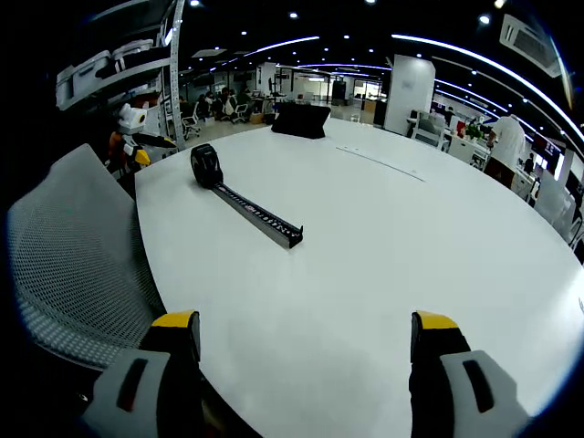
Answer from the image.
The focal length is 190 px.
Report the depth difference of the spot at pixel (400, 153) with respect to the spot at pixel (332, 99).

-459.4 centimeters

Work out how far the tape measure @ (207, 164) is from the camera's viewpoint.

34.6 centimeters

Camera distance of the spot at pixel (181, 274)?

20.7 centimeters

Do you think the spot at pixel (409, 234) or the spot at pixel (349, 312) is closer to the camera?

the spot at pixel (349, 312)

